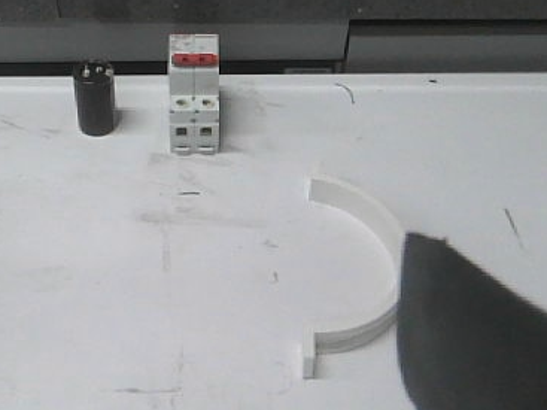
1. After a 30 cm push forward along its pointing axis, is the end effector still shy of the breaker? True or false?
true
